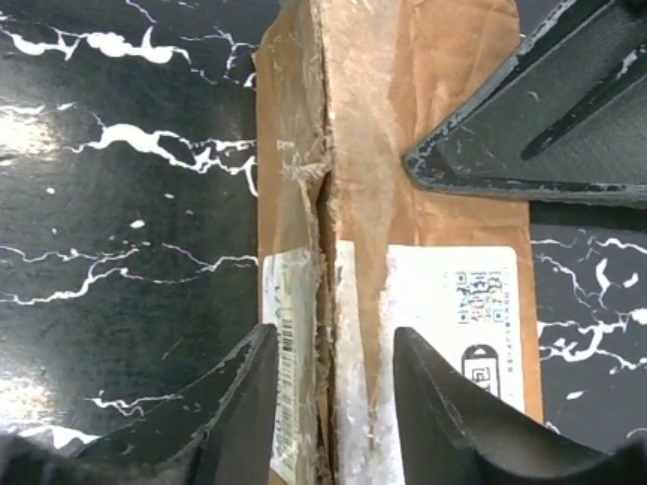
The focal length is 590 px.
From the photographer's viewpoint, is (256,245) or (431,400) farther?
(256,245)

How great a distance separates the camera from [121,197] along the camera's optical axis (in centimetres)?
20.9

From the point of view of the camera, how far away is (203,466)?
0.233ft

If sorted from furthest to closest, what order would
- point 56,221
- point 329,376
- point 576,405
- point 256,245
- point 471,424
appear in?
point 576,405 > point 256,245 > point 56,221 > point 329,376 > point 471,424

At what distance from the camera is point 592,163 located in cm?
14.9

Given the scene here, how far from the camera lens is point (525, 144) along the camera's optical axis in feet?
0.52

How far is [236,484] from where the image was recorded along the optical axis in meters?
0.09

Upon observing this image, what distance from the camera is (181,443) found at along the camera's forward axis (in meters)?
0.08

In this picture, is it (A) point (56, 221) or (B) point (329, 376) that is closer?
(B) point (329, 376)

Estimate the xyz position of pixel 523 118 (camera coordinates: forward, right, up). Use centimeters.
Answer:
(15.9, 5.5, 3.4)

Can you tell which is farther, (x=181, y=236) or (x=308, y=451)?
(x=181, y=236)

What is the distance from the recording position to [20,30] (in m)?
0.20

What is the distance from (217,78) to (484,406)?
17.6 centimetres

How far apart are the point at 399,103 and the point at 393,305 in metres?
0.06

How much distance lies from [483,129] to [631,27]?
1.72 inches

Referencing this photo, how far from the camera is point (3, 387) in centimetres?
19.0

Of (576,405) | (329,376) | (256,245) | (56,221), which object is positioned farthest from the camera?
(576,405)

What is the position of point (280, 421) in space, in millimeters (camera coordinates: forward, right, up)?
(192, -14, -59)

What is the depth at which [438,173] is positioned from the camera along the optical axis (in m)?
0.17

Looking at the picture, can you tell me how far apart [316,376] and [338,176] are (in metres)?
0.06

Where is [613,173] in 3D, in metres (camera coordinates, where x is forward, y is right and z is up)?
(0.146, 0.073, 0.017)

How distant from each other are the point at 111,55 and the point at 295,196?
9.0cm

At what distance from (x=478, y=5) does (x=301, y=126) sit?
0.07 m
